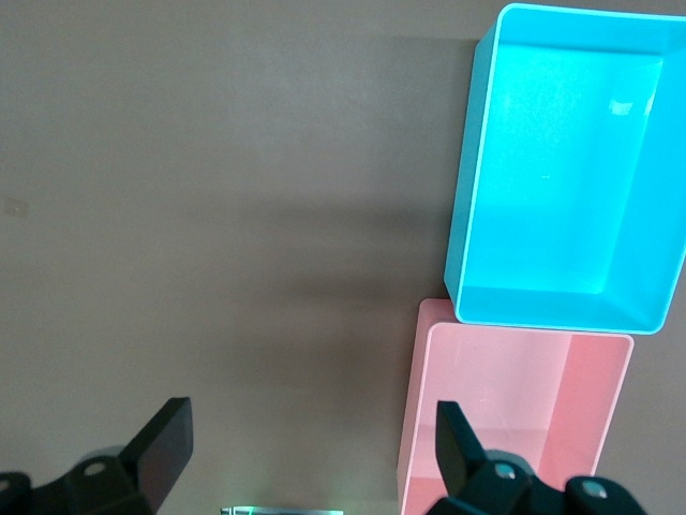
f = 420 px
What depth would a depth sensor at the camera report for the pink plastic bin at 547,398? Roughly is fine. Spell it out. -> sixty centimetres
